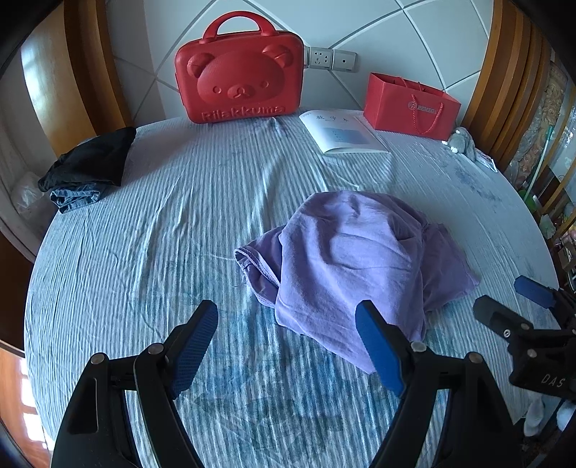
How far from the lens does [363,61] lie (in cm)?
56.7

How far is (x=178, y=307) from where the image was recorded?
0.253 m

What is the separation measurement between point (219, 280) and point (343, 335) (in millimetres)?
166

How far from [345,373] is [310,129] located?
0.494 meters

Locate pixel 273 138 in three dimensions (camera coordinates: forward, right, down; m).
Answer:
(0.456, -0.027, -0.238)

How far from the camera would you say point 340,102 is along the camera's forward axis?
0.723 meters

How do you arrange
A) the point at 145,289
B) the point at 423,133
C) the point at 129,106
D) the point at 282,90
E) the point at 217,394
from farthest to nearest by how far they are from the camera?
the point at 129,106, the point at 423,133, the point at 282,90, the point at 145,289, the point at 217,394

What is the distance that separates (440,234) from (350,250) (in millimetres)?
216

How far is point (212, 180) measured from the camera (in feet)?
1.241

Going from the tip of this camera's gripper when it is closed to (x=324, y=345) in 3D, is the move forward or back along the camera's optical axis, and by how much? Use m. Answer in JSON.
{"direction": "forward", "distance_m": 0.077}

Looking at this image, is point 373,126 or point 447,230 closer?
point 447,230

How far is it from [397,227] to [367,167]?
0.233 metres

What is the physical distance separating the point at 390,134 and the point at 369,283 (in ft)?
1.637

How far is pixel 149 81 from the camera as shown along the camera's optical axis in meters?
0.540

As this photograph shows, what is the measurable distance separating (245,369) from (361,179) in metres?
0.363

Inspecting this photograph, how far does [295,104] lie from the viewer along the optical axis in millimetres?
472

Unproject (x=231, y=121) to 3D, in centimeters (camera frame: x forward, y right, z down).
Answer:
(50.9, -14.2, -32.7)

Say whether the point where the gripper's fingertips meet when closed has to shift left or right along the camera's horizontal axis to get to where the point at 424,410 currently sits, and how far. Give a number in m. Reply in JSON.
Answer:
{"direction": "right", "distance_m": 0.043}

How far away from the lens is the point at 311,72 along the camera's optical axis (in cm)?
61.6

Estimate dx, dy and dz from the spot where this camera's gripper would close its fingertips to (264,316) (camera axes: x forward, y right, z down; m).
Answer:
(0.122, -0.025, 0.050)

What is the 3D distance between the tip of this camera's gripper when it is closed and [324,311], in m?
0.101

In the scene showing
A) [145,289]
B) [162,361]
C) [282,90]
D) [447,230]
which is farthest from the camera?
[282,90]

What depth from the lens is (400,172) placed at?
1.348ft

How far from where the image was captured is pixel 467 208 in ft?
1.203

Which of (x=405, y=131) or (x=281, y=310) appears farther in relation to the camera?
(x=405, y=131)

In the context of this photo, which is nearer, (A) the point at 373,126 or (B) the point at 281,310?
(B) the point at 281,310

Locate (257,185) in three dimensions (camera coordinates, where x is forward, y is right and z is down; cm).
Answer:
(37.1, -4.9, -10.3)
